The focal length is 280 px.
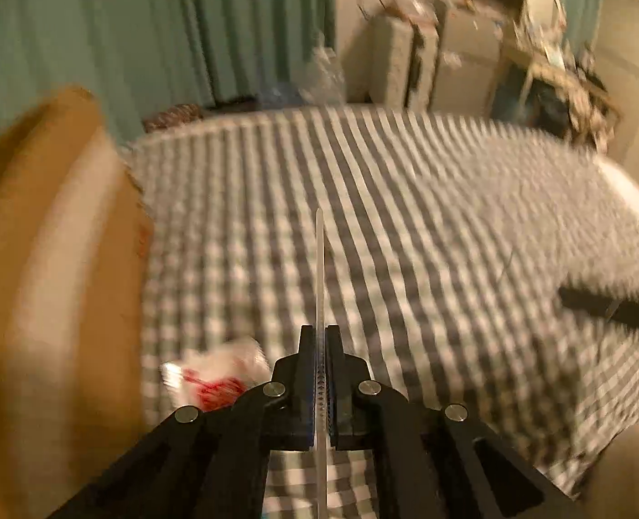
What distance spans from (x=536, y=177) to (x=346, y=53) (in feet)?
5.45

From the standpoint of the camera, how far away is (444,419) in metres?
0.06

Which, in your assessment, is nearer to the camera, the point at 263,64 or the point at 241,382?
the point at 241,382

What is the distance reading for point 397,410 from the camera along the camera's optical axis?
0.07 metres

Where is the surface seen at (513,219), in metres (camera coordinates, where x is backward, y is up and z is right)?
(-0.232, 0.040, 0.196)

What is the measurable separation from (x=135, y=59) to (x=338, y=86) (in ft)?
4.04

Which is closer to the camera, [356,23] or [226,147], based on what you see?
[226,147]

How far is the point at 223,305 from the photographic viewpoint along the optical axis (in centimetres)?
18.8

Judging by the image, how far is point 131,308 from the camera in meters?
0.16

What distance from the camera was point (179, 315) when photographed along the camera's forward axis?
0.18 meters

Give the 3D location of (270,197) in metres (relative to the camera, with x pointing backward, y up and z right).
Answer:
(-0.245, 0.056, -0.044)

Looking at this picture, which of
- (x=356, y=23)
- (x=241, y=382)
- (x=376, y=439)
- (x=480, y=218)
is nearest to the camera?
(x=376, y=439)

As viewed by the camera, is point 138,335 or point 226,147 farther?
point 226,147

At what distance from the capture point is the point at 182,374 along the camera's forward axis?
6.06 inches

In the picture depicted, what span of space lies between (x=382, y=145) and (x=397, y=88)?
1372 mm

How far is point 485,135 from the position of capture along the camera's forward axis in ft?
1.02

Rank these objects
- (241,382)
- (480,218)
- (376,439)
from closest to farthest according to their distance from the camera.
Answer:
1. (376,439)
2. (241,382)
3. (480,218)

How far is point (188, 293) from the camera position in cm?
19.2

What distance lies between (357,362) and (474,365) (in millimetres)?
114

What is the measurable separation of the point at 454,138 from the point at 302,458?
36.4 cm

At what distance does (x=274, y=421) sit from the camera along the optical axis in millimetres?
69

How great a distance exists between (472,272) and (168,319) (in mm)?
232

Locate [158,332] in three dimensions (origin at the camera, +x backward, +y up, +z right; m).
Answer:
(-0.169, -0.051, -0.113)
